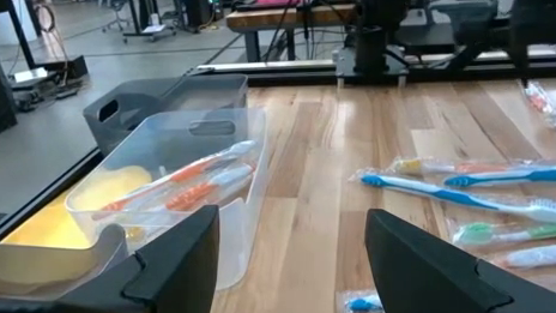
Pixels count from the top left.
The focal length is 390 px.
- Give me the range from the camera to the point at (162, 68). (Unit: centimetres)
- The camera is 376 cm from the point at (162, 68).
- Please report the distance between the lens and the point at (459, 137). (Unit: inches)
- The camera is 20 in from the point at (459, 137).
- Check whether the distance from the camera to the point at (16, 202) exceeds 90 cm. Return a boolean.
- true
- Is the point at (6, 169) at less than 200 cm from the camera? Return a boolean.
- false
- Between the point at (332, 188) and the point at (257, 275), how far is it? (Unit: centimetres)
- Around 14 cm, point to point.
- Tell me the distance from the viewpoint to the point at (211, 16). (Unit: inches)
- Looks like 187 in.
